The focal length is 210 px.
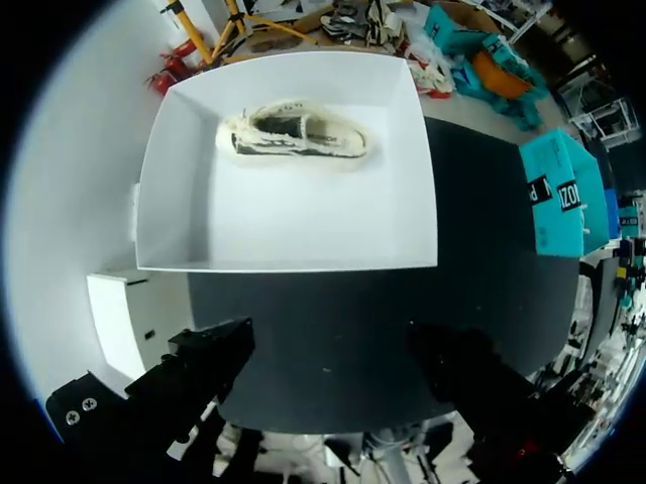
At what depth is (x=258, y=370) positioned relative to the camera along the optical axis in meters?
0.35

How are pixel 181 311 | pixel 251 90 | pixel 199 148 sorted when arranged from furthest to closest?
pixel 181 311, pixel 199 148, pixel 251 90

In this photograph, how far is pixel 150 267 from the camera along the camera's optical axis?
0.22 metres

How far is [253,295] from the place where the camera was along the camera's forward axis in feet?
1.13

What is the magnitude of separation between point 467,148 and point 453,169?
0.08m

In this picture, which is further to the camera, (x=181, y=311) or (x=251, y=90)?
(x=181, y=311)

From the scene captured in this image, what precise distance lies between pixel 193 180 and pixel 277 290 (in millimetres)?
259

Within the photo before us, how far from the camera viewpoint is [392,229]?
1.109 ft

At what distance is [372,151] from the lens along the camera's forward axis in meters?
0.34

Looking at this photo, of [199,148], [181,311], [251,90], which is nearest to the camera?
[251,90]

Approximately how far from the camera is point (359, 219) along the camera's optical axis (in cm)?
33.7

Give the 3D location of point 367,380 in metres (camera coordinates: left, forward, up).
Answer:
(-0.074, 0.349, -0.256)

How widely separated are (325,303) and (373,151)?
0.888 feet

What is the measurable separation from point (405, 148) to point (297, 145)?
0.15 m

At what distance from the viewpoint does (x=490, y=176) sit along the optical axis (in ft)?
1.14

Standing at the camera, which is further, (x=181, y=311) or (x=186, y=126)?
(x=181, y=311)

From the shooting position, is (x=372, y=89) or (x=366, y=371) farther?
(x=366, y=371)

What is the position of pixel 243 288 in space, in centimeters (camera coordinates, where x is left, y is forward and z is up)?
(14.7, 34.3, -7.1)

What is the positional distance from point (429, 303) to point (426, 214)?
0.652ft

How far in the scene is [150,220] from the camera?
238 mm

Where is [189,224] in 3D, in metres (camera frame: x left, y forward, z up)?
(0.256, 0.329, 0.043)

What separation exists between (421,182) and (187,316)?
3.176 ft

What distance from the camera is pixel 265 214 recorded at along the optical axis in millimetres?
335
